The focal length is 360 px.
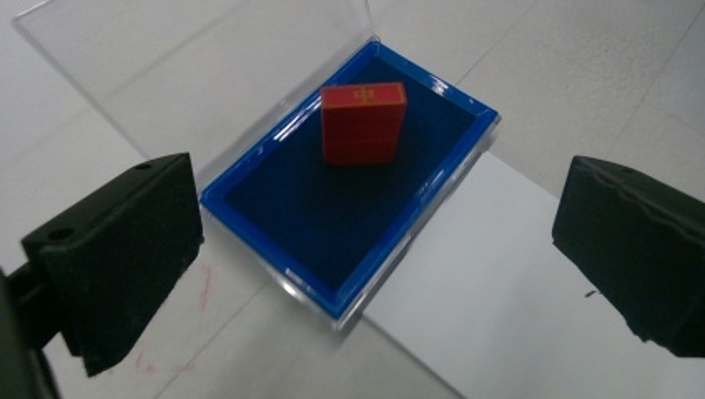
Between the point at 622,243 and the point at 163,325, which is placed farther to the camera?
the point at 163,325

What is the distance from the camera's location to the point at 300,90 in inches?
8.23

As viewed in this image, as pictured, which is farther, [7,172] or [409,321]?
[7,172]

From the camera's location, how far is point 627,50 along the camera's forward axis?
0.774 feet

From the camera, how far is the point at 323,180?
6.65 inches

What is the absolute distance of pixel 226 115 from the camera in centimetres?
19.9

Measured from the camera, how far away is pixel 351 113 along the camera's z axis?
13.8 cm

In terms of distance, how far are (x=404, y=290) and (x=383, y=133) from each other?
0.069m

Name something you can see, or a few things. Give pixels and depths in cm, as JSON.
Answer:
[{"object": "small red block", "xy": [363, 123], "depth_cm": 14.4}, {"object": "white sheet", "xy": [514, 275], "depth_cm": 16.5}, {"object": "shallow blue-lined box", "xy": [333, 216], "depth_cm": 16.1}]

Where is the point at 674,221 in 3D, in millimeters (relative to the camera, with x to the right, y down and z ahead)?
(56, 4, 62)

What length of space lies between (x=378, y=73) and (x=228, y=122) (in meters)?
0.086

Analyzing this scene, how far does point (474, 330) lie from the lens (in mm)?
154

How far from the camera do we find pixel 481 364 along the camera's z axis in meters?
0.148

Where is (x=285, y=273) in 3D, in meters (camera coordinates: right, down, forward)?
(-0.028, 0.030, 0.149)

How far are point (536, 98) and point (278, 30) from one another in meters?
0.164

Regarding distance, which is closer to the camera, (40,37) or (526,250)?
(526,250)

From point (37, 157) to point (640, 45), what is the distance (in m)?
0.367

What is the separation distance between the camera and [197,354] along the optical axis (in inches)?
5.85
